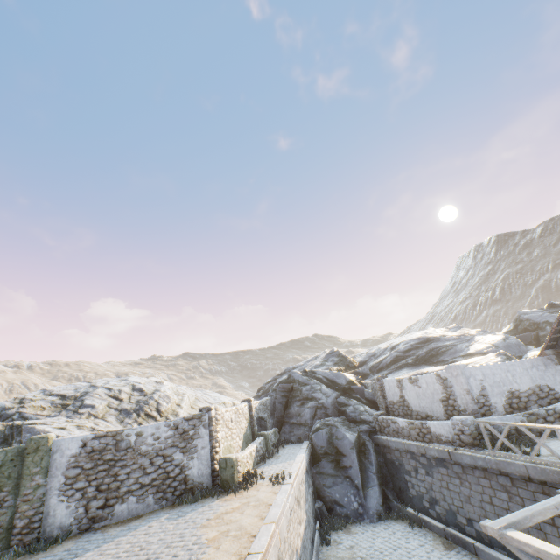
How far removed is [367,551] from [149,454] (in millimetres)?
9774

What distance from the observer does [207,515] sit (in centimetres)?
908

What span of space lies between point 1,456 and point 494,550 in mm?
17152

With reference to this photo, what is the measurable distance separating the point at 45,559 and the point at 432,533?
14146 millimetres

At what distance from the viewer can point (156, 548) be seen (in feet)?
24.6

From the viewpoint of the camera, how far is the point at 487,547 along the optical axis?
996 centimetres

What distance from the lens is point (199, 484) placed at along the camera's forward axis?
11.3 metres

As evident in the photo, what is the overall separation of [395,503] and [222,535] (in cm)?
1110

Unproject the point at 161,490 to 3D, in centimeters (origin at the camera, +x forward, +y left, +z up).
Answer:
(1073, 454, -806)

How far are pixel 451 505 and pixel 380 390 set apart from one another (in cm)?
671

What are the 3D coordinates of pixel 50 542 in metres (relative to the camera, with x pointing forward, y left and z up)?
(8.56, 7.02, -8.04)

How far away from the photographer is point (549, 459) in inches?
330

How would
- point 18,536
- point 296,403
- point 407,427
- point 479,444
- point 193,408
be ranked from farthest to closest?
point 193,408 → point 296,403 → point 407,427 → point 479,444 → point 18,536

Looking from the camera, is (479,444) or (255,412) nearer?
(479,444)

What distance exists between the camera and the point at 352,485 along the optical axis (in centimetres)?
1516

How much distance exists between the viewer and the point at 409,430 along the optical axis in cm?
1430

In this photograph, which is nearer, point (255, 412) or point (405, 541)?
point (405, 541)

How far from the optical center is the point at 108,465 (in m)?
10.4

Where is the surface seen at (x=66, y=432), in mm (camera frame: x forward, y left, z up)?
(12281, 9345, -6697)

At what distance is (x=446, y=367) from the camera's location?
515 inches

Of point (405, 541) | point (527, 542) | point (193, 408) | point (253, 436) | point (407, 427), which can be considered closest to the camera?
point (527, 542)

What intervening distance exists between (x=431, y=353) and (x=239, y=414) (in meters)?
19.6

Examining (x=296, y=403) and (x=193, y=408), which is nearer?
(x=296, y=403)
